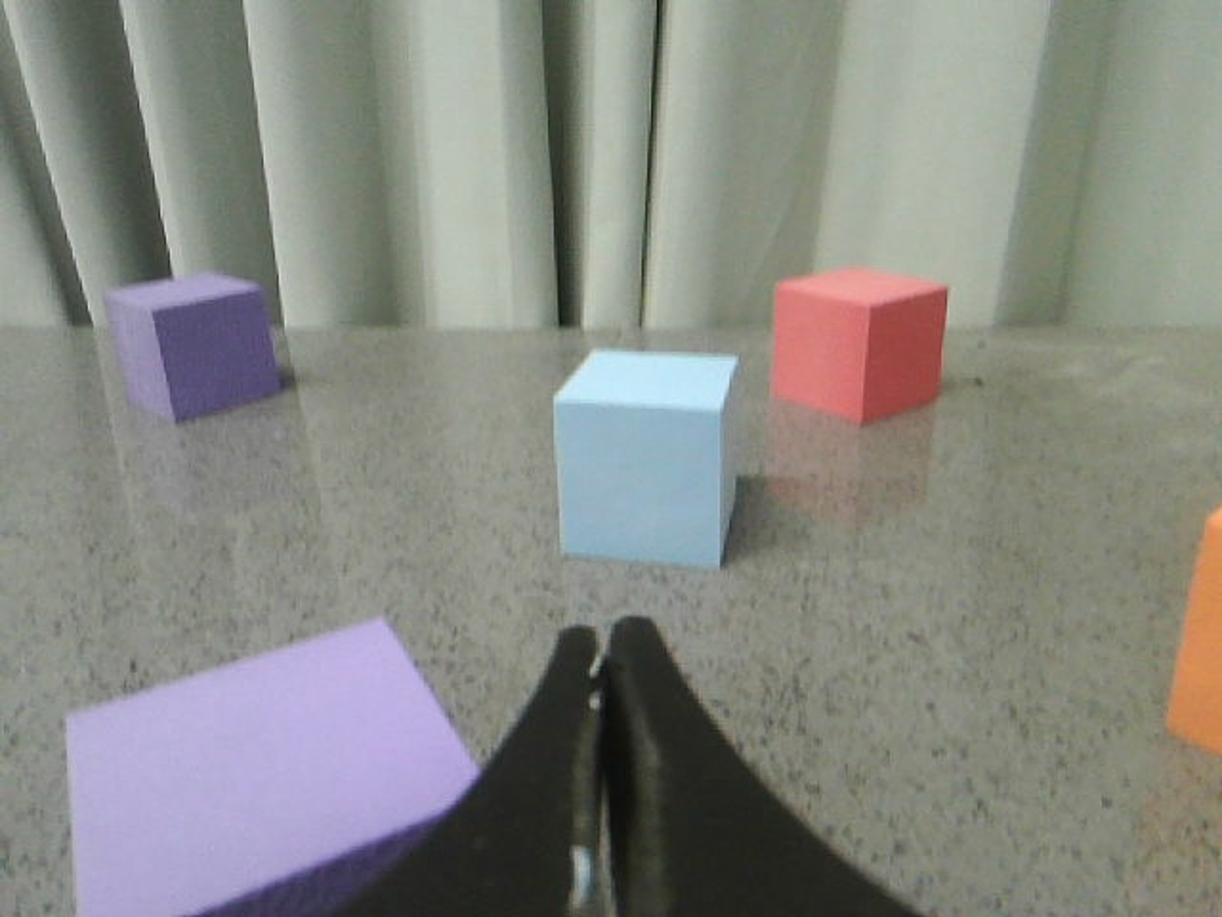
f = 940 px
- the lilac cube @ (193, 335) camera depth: 484 mm
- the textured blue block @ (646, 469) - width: 62 mm
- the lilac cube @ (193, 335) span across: 79 mm
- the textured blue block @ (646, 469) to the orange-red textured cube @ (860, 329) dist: 169 mm
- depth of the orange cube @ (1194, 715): 244 mm
